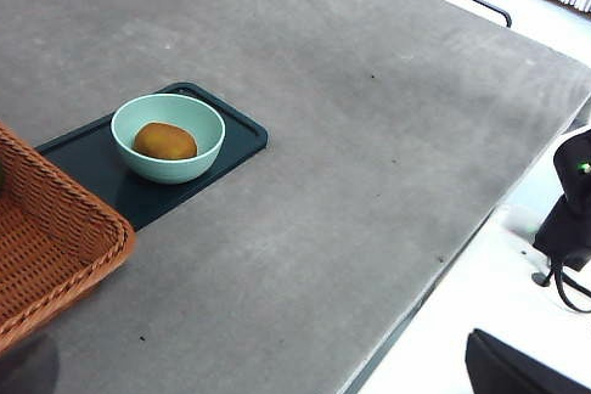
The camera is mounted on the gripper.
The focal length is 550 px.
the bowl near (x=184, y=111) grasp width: 12 cm.
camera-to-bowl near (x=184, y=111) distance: 64 cm.
